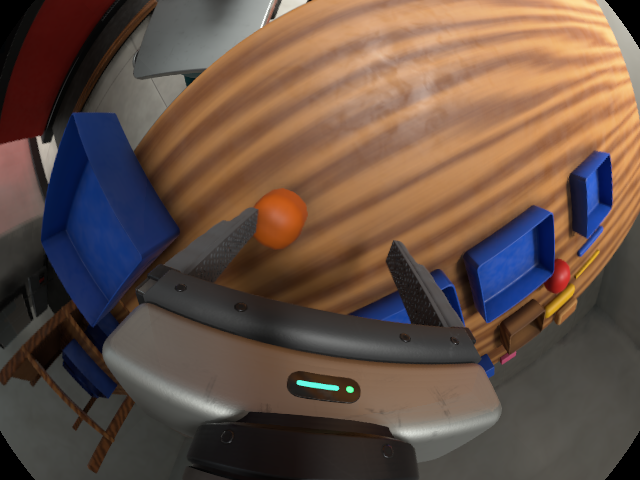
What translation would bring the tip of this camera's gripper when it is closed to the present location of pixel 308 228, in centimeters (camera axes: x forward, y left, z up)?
(9.7, 2.0, 1.2)

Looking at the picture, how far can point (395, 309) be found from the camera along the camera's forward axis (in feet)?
0.979

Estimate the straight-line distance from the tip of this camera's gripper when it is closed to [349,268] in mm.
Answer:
132

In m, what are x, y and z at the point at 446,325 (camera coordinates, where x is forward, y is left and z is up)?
(0.099, -0.066, -0.045)

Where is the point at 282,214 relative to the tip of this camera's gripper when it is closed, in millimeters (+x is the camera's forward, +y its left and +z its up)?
(8, 41, 21)

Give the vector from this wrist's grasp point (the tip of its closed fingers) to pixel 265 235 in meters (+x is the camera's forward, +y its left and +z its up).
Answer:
(0.014, 0.059, 0.001)

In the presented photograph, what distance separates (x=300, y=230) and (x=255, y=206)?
0.054 metres

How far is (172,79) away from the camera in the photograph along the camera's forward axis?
31.74 inches

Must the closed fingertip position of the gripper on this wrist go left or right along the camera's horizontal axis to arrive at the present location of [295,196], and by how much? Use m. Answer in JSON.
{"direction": "left", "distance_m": 0.032}

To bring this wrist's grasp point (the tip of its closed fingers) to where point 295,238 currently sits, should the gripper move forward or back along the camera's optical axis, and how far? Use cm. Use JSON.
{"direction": "forward", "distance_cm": 2.9}

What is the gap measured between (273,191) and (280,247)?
6.5cm

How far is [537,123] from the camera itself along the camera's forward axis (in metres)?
0.210

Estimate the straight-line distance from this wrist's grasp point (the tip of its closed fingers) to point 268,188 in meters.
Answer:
0.125

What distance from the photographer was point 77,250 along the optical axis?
0.360 metres

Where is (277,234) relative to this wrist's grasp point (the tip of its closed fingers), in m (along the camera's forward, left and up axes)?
(0.013, 0.046, 0.002)

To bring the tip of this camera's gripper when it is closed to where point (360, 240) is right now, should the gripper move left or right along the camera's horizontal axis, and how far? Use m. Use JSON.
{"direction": "right", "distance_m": 0.052}

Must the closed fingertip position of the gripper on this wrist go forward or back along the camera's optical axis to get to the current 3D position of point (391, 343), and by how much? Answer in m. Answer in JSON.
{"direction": "back", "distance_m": 0.140}

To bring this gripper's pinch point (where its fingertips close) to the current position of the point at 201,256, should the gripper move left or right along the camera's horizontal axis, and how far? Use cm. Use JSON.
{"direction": "left", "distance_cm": 6.8}

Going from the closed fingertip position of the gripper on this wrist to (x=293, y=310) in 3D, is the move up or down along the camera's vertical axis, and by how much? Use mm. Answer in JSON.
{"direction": "down", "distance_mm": 28}

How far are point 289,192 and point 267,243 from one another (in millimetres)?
66
